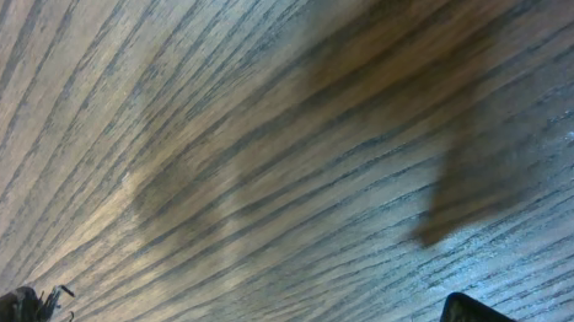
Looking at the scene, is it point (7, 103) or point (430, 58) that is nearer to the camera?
point (430, 58)

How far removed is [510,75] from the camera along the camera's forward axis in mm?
92

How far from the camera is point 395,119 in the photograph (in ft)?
0.33

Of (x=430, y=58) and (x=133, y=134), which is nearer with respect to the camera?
(x=430, y=58)

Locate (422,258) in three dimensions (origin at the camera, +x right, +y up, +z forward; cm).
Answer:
(3.8, -2.7, 11.5)

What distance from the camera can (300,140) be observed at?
0.11 meters

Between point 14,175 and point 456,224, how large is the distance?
5.80 inches

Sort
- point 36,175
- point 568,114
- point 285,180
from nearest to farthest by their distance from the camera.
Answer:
point 568,114 < point 285,180 < point 36,175

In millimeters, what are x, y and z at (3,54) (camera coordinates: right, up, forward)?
(-89, 33, 116)

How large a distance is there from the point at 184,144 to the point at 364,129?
0.168ft

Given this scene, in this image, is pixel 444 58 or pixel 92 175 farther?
pixel 92 175

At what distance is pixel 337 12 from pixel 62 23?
0.253 ft

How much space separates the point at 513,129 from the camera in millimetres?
96

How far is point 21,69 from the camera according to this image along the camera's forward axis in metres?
0.12

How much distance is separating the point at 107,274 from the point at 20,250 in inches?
1.65

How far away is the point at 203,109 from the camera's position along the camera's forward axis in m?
0.11

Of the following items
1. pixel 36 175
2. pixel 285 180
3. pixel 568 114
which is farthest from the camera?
pixel 36 175

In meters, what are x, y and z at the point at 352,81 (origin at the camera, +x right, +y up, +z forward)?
(0.016, 0.019, 0.099)

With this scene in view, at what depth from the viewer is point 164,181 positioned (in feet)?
0.41

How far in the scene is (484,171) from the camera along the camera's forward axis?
10.2cm

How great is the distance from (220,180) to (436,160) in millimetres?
59

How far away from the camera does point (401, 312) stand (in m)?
0.12

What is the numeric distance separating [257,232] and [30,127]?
0.08 meters
